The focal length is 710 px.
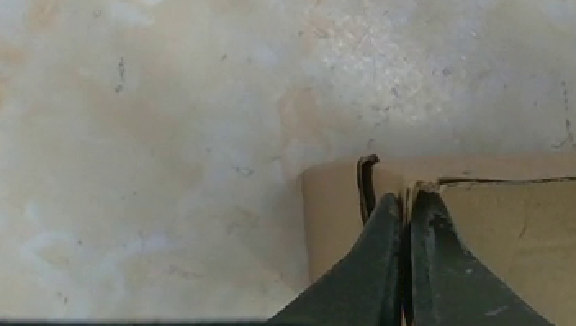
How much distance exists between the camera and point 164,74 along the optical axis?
0.250 metres

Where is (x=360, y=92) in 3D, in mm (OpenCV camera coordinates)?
(27, -26, 262)

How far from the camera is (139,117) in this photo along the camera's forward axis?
24.9 cm

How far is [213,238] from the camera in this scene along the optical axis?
251 millimetres

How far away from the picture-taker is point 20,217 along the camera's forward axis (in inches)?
9.53

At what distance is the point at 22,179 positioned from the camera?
242mm

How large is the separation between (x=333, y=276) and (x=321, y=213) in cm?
13.8

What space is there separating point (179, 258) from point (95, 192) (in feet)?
0.113

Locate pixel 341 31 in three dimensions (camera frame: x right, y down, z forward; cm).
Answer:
(2.0, -4.9, 26.1)

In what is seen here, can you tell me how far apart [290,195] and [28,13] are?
4.12 inches

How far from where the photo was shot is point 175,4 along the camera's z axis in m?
0.252

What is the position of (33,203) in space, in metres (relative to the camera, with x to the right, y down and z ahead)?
(-0.079, 0.012, 0.243)

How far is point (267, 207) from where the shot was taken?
0.255 metres

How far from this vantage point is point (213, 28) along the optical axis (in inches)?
9.98

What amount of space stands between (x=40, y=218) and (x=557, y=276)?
16.2 cm

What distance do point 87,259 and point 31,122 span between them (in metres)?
0.048

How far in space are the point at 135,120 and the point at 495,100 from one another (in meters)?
0.134

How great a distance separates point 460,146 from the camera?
0.878 feet
